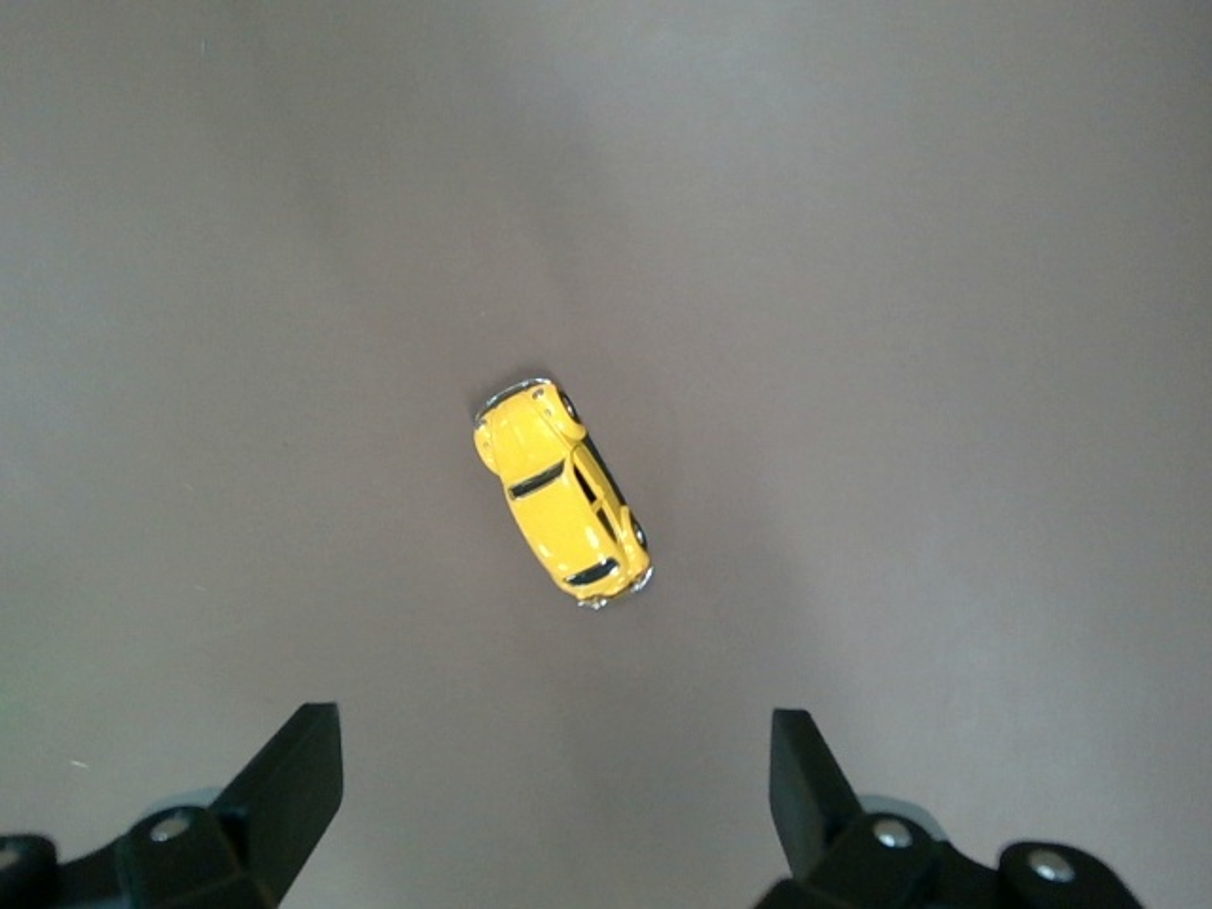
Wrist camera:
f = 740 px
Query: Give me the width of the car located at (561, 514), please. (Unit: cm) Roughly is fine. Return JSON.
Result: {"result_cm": 5}
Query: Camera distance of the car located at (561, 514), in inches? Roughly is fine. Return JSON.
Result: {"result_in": 13}
